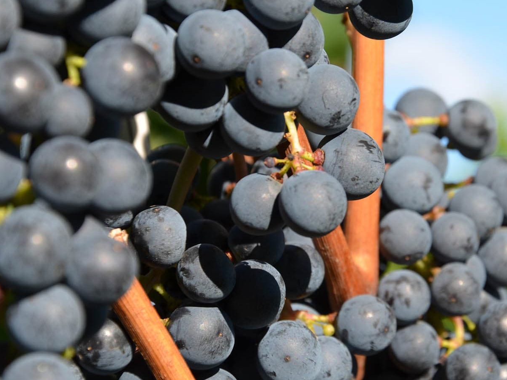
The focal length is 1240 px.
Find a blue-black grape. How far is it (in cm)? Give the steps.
Location: (47, 319)
Opposite edges: (8, 328), (85, 312)
Span in the image = sqrt((85 - 8)**2 + (328 - 312)**2) = 79 px
Actual span ~ 1.3 cm
Depth = focal length * actual span / span in the image = 1240 * 1.3 / 79 = 20.4 cm
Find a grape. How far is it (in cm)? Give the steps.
Location: (99, 267)
Opposite edges: (83, 224), (115, 300)
Span in the image = sqrt((115 - 83)**2 + (300 - 224)**2) = 82 px
Actual span ~ 1.4 cm
Depth = focal length * actual span / span in the image = 1240 * 1.4 / 82 = 21.2 cm
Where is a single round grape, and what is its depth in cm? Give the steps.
Location: (121, 76)
Opposite edges: (88, 50), (154, 103)
Span in the image = sqrt((154 - 88)**2 + (103 - 50)**2) = 85 px
Actual span ~ 1.5 cm
Depth = focal length * actual span / span in the image = 1240 * 1.5 / 85 = 21.9 cm
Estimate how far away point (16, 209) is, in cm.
21.4
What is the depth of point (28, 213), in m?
0.209
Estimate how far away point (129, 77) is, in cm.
21.6
